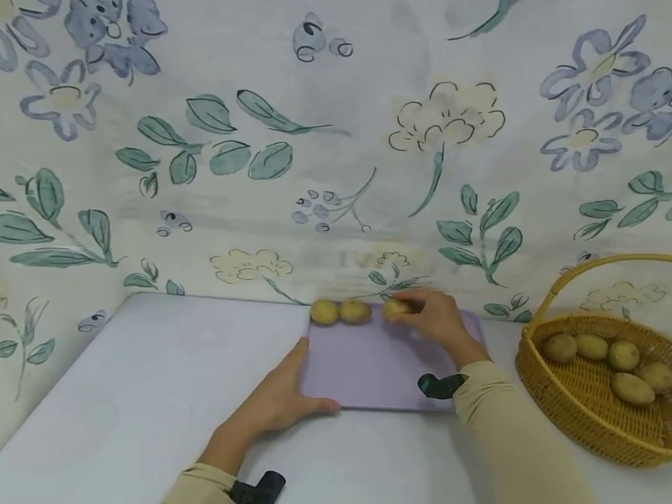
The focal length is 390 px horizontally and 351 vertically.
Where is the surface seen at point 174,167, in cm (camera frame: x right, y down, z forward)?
(-20.5, -12.0, 53.8)

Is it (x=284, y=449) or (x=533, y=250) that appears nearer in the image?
(x=284, y=449)

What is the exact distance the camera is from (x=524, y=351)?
0.560m

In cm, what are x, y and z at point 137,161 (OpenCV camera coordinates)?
(-25.4, -13.0, 54.7)

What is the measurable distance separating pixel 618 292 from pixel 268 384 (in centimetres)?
55.6

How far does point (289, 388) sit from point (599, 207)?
488 millimetres

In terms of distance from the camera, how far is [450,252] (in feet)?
1.914

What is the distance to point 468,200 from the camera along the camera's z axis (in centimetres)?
50.3

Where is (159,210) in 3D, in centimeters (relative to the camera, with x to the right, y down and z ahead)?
(-24.7, -6.6, 59.5)

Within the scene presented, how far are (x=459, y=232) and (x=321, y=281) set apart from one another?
0.810ft

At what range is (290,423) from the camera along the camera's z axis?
49.5 cm

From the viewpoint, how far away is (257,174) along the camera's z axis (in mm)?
516

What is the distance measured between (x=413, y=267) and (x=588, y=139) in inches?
12.26

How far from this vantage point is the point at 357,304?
2.182 feet

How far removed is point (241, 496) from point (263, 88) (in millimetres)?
484

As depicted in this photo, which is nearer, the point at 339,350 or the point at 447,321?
the point at 447,321

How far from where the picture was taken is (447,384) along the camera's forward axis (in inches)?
18.89

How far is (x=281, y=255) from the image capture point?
62.5 centimetres

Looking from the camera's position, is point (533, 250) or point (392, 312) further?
point (392, 312)

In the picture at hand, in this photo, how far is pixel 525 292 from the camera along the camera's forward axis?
0.626m

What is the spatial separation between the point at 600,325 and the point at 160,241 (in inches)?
28.30
